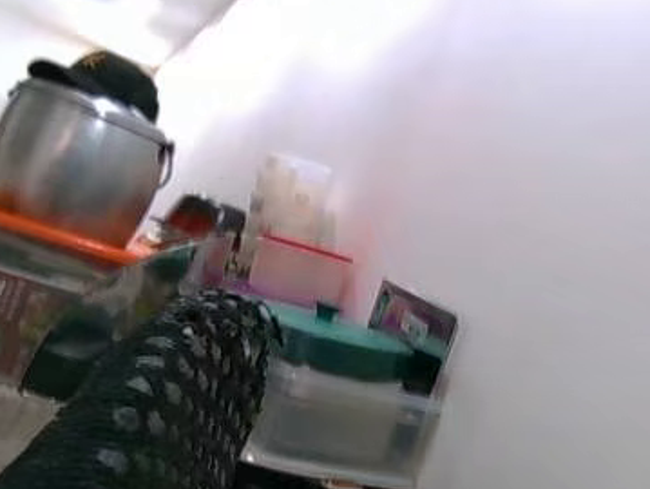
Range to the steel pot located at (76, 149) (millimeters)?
1204 millimeters
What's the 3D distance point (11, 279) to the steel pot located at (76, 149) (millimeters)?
220 millimeters
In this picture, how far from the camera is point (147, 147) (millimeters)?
1270 millimeters
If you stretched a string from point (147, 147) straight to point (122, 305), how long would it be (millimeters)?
261 millimeters
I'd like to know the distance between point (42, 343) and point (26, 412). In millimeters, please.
109 millimeters
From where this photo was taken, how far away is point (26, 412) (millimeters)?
1189 millimeters
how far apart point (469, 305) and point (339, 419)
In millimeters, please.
252 millimeters
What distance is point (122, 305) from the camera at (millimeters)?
1247 millimeters
